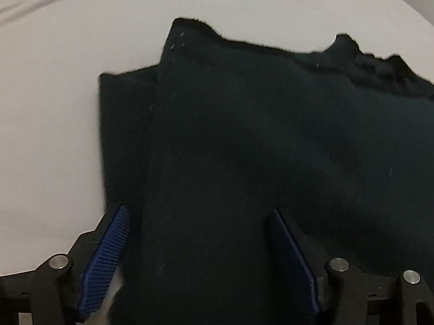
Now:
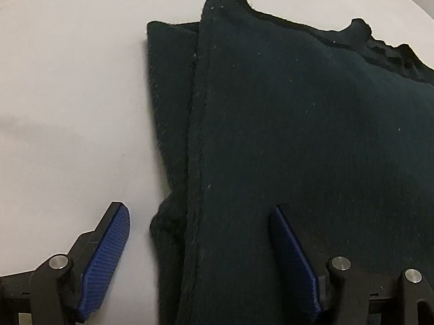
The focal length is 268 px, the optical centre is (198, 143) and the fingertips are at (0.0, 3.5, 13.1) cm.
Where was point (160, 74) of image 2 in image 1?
[111, 139]
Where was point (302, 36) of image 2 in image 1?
[281, 63]
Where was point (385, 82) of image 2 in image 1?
[375, 108]
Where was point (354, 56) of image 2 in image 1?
[339, 80]
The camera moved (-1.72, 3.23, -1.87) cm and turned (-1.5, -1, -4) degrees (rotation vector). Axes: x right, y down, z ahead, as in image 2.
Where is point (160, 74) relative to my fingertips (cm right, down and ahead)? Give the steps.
In image 1: (111, 139)
Lens distortion: small
With the camera's turn undone = (111, 139) rotated by (1.5, 1, 4) degrees = (117, 126)
Shift in y = 126 - 74 = 52 px
Pixels from centre = 126 - 143 = -17 px
Depth = (focal length · move down - pixels from centre · move ahead) / shift = (268 · 3.23 - (-17) · (-1.87)) / 52 = (865.64 - 31.79) / 52 = 833.85 / 52 = 16.0 cm
Right of the camera ≈ -2.3 cm
Down from the camera ≈ -4.3 cm
From the fingertips = (right, down, depth) - fingertips = (-2.3, -4.3, 16.0) - (0.0, 3.5, 13.1) = (-2.3, -7.8, 2.9) cm
Between the fingers? no
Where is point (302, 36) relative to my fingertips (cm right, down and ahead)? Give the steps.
In image 1: (281, 63)
Lens distortion: too large to triangulate
Estimated depth ≈ 19.8 cm
Right of the camera ≈ 8.6 cm
Down from the camera ≈ -9.0 cm
From the fingertips = (right, down, depth) - fingertips = (8.6, -9.0, 19.8) - (0.0, 3.5, 13.1) = (8.6, -12.5, 6.7) cm
Between the fingers? no
